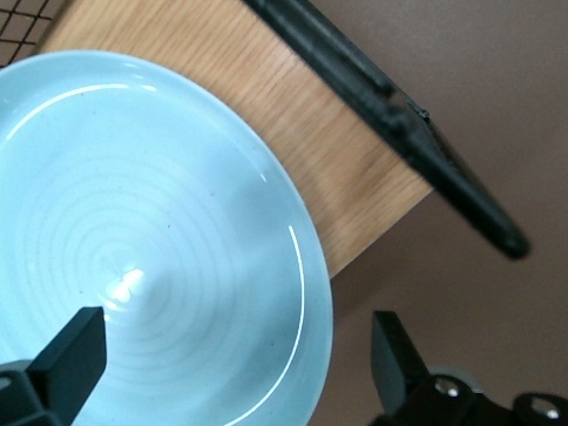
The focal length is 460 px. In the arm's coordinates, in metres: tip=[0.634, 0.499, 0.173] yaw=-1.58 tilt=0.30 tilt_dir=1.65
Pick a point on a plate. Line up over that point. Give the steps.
Plate: pixel (88, 180)
Where the gripper would land: (259, 298)
Gap right in the picture ~ -0.075 m
Gap up in the picture ~ 0.045 m
Picture right, in the arm's axes = (cos(yaw), sin(yaw)) = (cos(-1.58), sin(-1.58)) = (-0.009, -1.000)
Picture up, in the arm's axes = (-sin(yaw), cos(yaw)) = (1.000, -0.009)
Move = gap right * picture right + gap up * picture up = -0.075 * (-0.009, -1.000) + 0.045 * (1.000, -0.009) = (0.046, 0.075) m
New position = tip + move = (0.634, 0.499) + (0.046, 0.075) = (0.680, 0.574) m
Distance to move = sqrt(0.046**2 + 0.075**2) = 0.088 m
Lined up before the move (within 0.02 m)? 0.088 >= 0.02, so no
